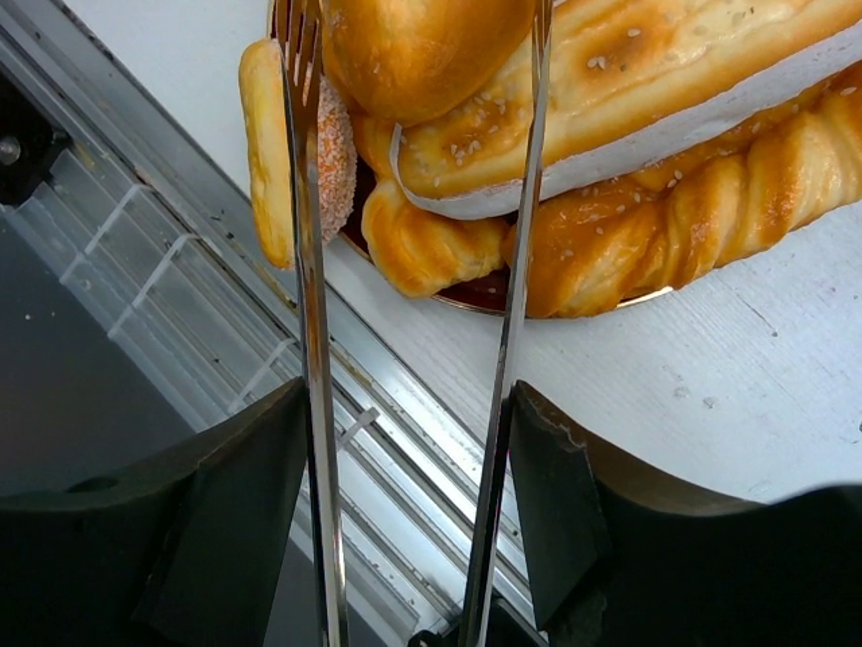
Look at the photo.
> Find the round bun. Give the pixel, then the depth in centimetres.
418,47, 18 centimeters
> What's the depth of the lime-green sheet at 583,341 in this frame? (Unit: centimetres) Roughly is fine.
can't see any lime-green sheet
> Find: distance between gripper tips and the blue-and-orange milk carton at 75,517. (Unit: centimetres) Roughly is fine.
not found
